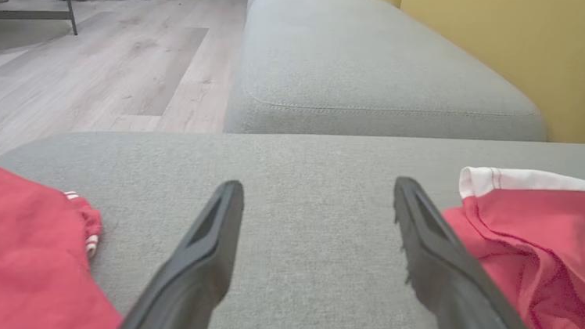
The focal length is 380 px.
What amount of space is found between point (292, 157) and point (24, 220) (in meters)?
0.23

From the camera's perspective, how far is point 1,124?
1.18 metres

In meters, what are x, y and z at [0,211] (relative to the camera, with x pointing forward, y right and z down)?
(0.245, -0.182, 0.029)

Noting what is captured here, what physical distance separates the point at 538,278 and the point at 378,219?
13.3cm

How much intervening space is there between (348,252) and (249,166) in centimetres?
14.2

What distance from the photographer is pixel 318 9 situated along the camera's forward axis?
1091mm

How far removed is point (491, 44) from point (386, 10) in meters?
0.46

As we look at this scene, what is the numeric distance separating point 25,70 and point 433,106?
1.63 m

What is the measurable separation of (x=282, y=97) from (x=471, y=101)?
1.070 feet

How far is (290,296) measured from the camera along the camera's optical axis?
0.24 m

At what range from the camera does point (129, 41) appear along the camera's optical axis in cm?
197.8

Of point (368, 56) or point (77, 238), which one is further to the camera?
point (368, 56)

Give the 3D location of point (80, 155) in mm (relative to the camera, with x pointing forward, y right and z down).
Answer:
(386, -208, -9)

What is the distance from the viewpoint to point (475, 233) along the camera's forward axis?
200 millimetres

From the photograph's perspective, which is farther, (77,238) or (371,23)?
(371,23)

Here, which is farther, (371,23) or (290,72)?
(371,23)

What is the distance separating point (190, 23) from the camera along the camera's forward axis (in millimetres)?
2391

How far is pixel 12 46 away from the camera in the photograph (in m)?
1.81

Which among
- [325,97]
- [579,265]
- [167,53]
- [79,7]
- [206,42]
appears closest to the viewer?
[579,265]

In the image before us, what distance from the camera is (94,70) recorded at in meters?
1.60

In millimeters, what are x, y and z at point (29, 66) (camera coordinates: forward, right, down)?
(1589, -1071, -398)

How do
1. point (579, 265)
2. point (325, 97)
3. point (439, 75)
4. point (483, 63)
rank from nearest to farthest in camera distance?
point (579, 265)
point (325, 97)
point (439, 75)
point (483, 63)

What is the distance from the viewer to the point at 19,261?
213 mm
